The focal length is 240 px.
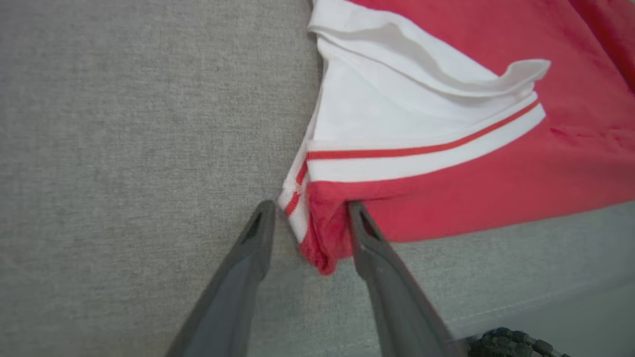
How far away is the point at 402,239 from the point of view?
119mm

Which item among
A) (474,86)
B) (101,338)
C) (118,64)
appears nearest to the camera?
(101,338)

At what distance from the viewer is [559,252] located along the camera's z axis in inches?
5.84

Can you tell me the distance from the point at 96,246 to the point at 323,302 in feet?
0.313

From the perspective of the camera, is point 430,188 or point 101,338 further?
point 430,188

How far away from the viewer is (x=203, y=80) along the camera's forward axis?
0.117 m

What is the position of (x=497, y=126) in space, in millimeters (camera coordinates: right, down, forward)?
(100, -27, 134)

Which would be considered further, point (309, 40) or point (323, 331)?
point (309, 40)

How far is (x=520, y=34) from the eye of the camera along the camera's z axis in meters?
0.171

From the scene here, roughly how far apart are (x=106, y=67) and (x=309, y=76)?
96 millimetres

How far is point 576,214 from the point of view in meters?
0.156

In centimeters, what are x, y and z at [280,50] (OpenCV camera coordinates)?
(-1.9, -6.6, 13.0)

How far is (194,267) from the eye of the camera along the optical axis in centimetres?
9.9

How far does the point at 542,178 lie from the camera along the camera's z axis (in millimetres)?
141

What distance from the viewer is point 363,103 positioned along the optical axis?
0.118m

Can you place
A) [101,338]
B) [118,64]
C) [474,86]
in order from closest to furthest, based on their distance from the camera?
[101,338] < [118,64] < [474,86]

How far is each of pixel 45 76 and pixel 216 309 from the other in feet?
0.429

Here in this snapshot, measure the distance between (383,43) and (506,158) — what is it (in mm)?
92

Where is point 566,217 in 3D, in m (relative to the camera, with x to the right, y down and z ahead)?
(0.165, 0.028, 0.154)

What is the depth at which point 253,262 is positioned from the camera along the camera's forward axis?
3.04 inches

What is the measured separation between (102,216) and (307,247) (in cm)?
8.3

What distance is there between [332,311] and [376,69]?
0.121 metres
